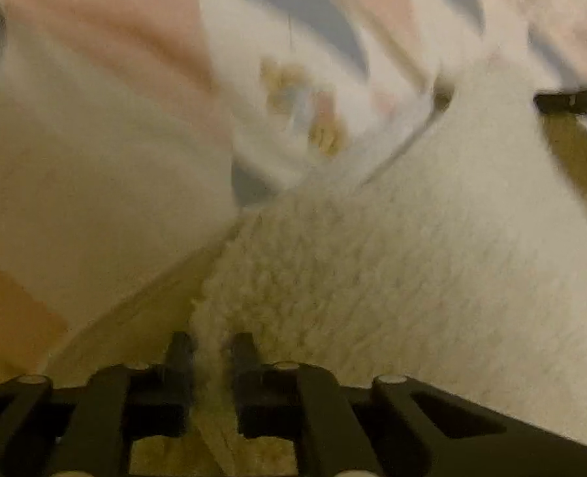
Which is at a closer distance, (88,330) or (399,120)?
(88,330)

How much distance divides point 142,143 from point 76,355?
11.0cm

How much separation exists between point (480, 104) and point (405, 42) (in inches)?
3.89

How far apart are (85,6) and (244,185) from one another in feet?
0.446

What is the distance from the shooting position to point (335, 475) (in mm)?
65

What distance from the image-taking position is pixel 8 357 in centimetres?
14.9

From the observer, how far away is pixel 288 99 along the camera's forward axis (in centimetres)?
27.7

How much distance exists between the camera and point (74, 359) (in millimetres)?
157

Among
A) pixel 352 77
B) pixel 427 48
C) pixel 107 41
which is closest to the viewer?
pixel 107 41

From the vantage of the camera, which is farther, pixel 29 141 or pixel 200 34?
pixel 200 34

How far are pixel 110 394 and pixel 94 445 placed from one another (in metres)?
0.019

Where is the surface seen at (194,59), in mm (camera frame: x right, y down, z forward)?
(-53, -99, 254)

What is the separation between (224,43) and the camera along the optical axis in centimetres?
26.7

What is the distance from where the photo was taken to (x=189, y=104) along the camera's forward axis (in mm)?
246

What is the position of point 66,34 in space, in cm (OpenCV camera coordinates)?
(-11.7, -10.9, 22.3)

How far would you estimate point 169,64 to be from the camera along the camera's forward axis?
0.814ft

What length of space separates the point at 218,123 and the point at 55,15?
0.363ft

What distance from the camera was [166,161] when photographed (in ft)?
0.746

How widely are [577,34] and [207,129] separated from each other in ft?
2.399

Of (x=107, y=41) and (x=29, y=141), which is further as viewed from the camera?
(x=107, y=41)

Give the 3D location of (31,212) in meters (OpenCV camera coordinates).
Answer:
(-0.105, -0.010, 0.176)

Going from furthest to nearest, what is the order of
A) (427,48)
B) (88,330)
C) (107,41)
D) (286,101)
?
1. (427,48)
2. (286,101)
3. (107,41)
4. (88,330)

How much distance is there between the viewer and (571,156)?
0.326m
